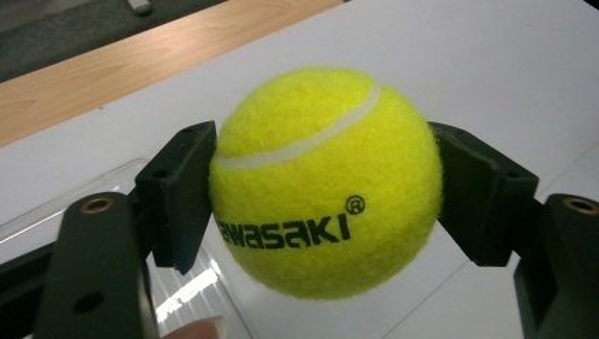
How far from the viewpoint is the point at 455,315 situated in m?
0.228

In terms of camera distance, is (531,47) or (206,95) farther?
(531,47)

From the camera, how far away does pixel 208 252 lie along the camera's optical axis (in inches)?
9.13

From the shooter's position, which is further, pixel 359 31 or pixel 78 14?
pixel 78 14

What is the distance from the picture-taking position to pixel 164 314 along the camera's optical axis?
0.211 meters

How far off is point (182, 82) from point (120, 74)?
83mm

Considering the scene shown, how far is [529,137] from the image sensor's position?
1.012 feet

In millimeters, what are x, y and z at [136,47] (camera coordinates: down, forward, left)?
(-140, 348, 186)

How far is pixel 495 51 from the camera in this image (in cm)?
36.2

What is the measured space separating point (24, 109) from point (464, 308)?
0.436 meters

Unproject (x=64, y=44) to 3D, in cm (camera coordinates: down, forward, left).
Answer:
(-48.8, 118.2, 91.5)

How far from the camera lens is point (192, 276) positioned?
224mm

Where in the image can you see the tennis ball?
[325, 185]

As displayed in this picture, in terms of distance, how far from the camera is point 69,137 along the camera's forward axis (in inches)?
10.58

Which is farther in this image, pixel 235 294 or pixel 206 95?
pixel 206 95

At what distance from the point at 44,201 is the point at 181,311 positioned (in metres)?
0.144

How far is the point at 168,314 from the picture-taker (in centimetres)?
21.1

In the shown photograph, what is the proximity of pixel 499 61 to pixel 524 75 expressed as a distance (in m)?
0.032
